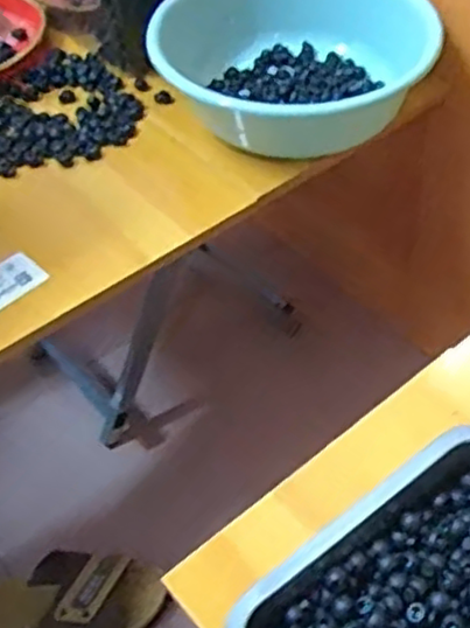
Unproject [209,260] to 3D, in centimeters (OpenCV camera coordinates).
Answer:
(-3.6, -7.9, 116.8)

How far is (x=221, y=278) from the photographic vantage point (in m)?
1.19

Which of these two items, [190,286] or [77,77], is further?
[190,286]

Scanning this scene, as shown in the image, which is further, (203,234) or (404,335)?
(404,335)

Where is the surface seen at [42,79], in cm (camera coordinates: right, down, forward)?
(-22.6, -27.8, 95.3)

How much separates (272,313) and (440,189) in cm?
32.3

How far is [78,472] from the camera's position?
117.4cm

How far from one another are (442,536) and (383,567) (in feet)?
0.16

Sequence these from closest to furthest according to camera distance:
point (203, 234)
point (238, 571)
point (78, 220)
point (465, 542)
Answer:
point (465, 542)
point (238, 571)
point (203, 234)
point (78, 220)

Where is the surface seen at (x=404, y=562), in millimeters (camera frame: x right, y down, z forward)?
(112, 163, 503)

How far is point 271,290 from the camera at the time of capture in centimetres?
121.7

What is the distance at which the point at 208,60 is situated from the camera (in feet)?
3.03

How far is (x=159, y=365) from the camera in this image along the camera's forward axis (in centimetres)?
118.4

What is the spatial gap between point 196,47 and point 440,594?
672 mm

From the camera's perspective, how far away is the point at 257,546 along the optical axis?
56.4 centimetres

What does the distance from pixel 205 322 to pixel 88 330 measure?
0.629 feet

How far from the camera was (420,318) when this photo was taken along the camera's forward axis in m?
1.24

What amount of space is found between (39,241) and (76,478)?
17.30 inches

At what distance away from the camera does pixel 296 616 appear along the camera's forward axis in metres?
0.49

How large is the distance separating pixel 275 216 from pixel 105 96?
34.9 cm

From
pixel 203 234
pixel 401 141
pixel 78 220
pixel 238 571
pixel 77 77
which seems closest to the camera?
pixel 238 571

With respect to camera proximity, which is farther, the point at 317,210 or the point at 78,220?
the point at 317,210

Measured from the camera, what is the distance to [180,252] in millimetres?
760
